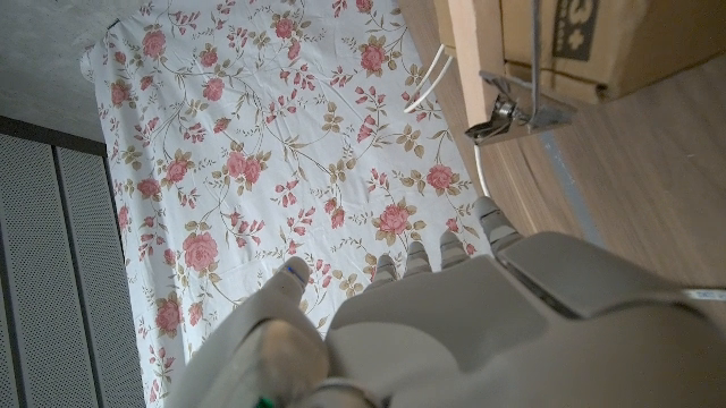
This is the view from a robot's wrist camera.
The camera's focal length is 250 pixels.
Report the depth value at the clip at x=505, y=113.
13.0 centimetres

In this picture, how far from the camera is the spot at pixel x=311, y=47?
58.9 centimetres

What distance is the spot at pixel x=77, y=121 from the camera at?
111.7 centimetres

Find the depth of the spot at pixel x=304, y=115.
57.2 centimetres

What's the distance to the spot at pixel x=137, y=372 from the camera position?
107.3 centimetres

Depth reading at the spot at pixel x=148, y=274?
59.0 centimetres

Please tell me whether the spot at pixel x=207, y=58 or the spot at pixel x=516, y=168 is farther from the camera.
the spot at pixel x=207, y=58

